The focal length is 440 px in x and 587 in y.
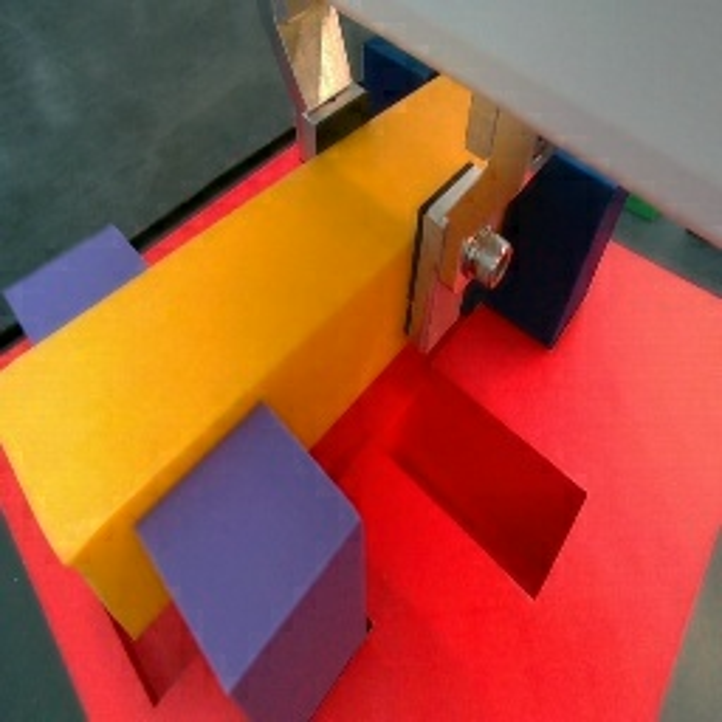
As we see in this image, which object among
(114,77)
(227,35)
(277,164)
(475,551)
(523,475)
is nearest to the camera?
(475,551)

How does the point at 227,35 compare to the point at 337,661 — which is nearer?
the point at 337,661

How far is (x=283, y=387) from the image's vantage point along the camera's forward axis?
0.322 ft

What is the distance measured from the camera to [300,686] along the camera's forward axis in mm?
92

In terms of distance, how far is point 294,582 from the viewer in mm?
75

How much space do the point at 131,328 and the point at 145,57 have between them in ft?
0.922

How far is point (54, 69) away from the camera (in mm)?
281

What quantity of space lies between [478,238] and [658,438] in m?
0.093

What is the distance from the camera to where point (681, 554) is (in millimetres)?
128

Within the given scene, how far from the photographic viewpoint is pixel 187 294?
0.101 m

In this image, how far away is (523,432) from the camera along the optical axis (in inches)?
5.99

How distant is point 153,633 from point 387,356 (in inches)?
3.77

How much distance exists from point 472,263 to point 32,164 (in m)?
0.292

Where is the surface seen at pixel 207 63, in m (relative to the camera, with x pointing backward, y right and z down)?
(-0.330, -0.109, -0.170)

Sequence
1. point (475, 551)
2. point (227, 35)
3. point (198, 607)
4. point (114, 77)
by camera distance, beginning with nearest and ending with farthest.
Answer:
point (198, 607)
point (475, 551)
point (114, 77)
point (227, 35)

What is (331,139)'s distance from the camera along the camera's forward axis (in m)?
0.130

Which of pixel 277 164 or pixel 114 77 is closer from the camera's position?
pixel 277 164

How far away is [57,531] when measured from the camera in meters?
0.074

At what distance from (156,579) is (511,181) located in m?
0.103

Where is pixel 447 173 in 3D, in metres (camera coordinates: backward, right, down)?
(-0.126, 0.027, -0.041)

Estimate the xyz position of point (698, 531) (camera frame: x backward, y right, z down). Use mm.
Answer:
(-131, 104, 38)

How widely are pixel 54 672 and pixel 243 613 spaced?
0.152m

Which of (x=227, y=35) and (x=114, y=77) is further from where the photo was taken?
(x=227, y=35)
